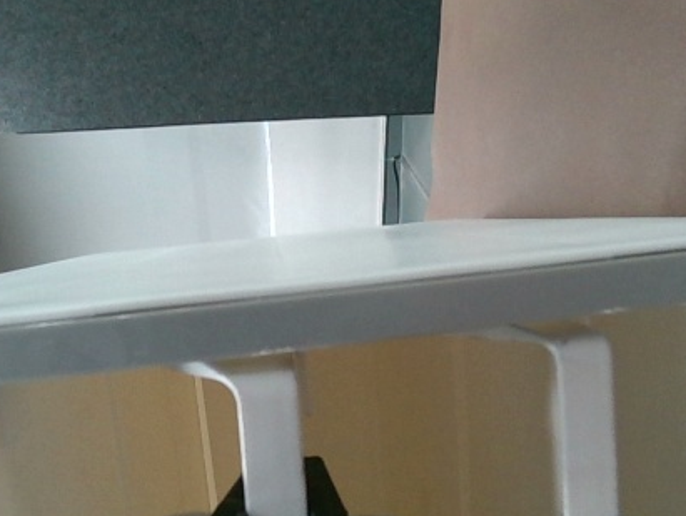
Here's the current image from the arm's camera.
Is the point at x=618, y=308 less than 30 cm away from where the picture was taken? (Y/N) Y
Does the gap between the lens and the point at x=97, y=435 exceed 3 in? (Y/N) Y
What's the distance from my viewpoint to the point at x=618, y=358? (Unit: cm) About 23.9 cm
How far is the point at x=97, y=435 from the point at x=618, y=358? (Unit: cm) About 18.3 cm
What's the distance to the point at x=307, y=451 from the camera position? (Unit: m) About 0.324 m
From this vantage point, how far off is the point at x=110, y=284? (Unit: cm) About 17.0 cm
